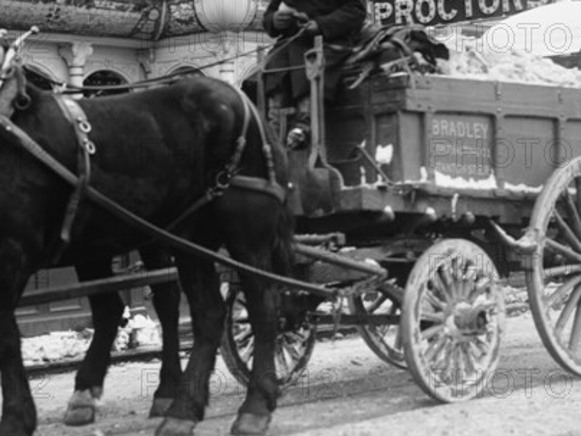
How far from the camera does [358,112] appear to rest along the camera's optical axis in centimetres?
925

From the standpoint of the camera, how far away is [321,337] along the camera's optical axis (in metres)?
9.96

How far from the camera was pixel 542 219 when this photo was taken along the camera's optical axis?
9545 mm

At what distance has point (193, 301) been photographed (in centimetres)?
823

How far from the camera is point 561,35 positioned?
19.3m

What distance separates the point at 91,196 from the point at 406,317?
2408 mm

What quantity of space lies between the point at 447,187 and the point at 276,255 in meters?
1.51

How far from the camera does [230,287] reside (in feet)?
32.0

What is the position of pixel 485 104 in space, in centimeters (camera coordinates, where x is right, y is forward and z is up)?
(142, 959, 83)

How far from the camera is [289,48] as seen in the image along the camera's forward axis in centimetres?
942

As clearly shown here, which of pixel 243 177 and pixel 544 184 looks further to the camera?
pixel 544 184

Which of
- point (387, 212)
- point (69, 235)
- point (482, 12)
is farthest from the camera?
point (482, 12)

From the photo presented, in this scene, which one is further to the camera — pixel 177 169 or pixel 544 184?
pixel 544 184

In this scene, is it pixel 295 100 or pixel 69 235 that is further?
pixel 295 100

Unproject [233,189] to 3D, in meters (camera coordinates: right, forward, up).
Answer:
(-0.35, 8.11, 0.18)

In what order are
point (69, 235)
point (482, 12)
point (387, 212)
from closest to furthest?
point (69, 235) < point (387, 212) < point (482, 12)

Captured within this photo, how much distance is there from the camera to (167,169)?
7.74 metres

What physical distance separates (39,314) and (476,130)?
695cm

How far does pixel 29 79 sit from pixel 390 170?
2.54m

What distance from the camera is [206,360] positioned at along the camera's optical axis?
8.09m

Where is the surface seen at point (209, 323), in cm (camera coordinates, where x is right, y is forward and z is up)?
(-50, 821, -65)

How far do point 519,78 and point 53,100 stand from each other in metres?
4.21

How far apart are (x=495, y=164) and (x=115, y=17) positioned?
33.8ft
